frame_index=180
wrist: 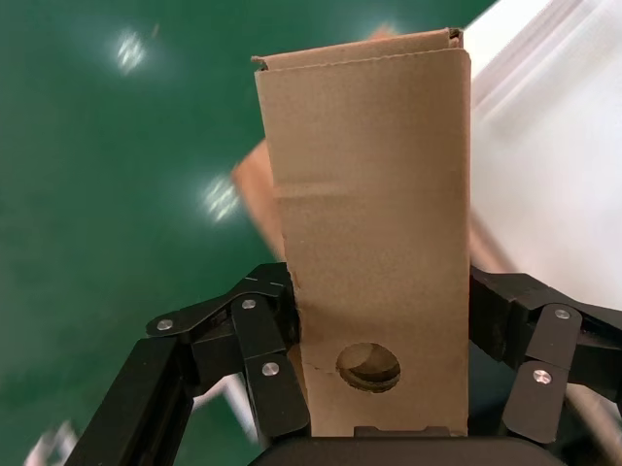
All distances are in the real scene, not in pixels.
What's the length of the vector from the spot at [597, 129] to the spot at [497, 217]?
0.150 meters
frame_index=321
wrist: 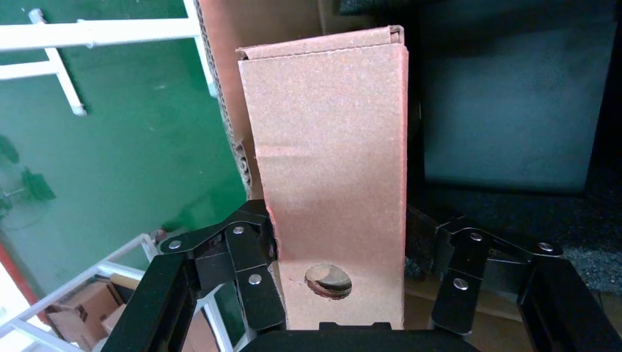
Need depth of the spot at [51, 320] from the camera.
1.371 meters
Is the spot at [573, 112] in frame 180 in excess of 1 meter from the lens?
no
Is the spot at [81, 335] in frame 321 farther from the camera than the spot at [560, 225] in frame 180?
yes
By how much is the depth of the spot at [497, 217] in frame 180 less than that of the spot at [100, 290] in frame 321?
0.870 meters
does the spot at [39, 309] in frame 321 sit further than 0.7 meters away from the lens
yes
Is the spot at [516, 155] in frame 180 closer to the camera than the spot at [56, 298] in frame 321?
yes
